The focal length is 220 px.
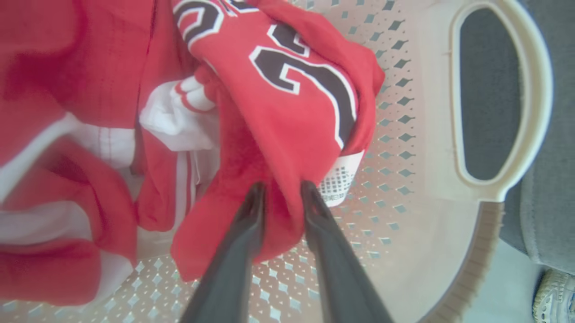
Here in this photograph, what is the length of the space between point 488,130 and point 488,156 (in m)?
0.027

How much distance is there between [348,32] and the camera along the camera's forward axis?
0.150 meters

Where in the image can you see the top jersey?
[287,116]

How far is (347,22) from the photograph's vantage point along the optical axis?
148mm

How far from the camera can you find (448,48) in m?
0.113

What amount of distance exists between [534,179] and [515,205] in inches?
1.35

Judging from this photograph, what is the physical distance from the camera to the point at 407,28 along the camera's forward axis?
126 millimetres

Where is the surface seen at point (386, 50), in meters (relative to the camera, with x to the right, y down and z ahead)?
(0.062, -0.077, 0.138)

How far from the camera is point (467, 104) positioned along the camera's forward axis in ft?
0.737

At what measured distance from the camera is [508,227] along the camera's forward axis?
23.0 centimetres

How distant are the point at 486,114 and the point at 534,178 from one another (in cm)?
7.4

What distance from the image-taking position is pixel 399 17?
127mm

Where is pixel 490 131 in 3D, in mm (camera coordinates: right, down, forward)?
(202, -40, 213)

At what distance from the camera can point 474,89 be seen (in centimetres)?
21.7
